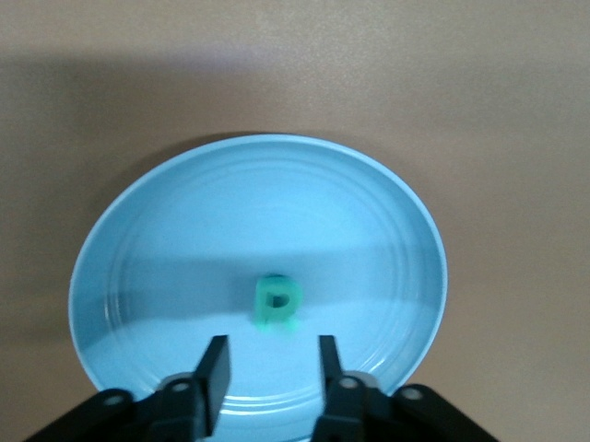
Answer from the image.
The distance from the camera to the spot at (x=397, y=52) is 17.0 cm.
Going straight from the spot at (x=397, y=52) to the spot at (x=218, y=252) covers 13.4 cm.
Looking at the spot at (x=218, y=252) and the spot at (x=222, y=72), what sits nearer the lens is the spot at (x=222, y=72).
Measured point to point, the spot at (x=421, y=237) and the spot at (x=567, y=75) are 11.7 cm apart.
